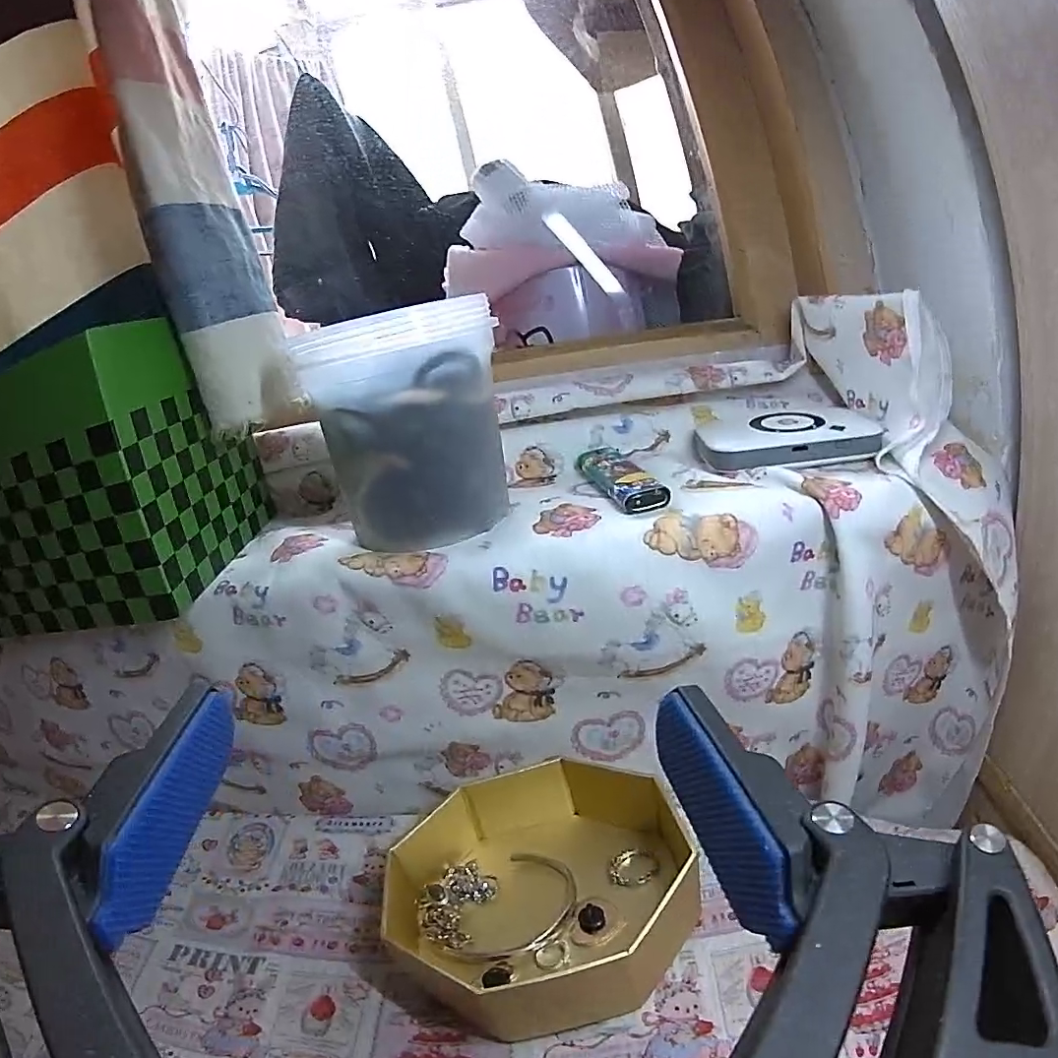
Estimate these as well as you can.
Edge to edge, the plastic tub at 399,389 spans 76 millimeters.
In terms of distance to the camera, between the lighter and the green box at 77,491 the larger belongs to the lighter.
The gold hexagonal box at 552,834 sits 263 millimeters from the camera.
